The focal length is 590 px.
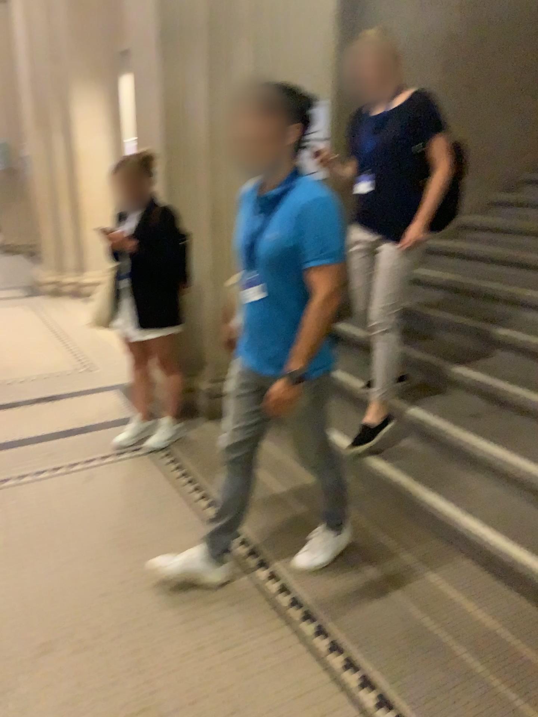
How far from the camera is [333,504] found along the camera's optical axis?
2387 mm

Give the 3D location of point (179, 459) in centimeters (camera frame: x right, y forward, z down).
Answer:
(-46, 309, 57)

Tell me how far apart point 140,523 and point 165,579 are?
41 centimetres

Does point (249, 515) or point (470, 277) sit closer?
point (249, 515)

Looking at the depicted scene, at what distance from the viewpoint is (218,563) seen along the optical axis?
7.24 ft

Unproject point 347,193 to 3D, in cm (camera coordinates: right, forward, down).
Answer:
(36, 272, -72)

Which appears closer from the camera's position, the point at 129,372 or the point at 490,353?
the point at 490,353

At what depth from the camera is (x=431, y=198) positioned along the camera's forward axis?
107 inches

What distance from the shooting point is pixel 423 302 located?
3752 millimetres

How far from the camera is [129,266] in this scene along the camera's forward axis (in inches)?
115

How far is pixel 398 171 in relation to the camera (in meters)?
2.70

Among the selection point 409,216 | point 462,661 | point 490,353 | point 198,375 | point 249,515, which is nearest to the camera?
point 462,661

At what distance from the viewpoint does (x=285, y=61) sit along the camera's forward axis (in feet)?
10.6

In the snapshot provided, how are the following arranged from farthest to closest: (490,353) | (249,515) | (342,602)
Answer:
1. (490,353)
2. (249,515)
3. (342,602)

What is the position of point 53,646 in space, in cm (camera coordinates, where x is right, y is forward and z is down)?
(-68, 188, 94)

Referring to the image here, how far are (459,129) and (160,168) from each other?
231cm

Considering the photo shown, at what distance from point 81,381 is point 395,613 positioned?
2861 millimetres

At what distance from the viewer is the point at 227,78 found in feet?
10.6

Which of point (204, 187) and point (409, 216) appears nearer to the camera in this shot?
point (409, 216)

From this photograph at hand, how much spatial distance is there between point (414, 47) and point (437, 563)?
3415 millimetres

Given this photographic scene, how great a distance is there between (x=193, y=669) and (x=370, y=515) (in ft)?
3.43

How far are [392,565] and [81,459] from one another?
1672mm

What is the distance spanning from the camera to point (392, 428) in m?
2.90
